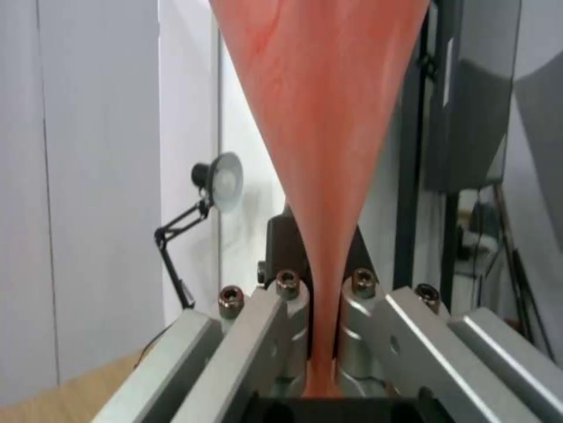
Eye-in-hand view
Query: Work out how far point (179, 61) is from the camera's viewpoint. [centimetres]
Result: 113.0 cm.
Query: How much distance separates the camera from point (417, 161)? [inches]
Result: 27.0 in.
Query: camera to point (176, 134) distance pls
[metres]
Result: 1.168 m.
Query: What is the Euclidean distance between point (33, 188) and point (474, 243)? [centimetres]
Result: 210.2 cm.
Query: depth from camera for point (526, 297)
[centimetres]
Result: 185.1 cm.
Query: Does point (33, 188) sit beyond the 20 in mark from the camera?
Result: Yes.
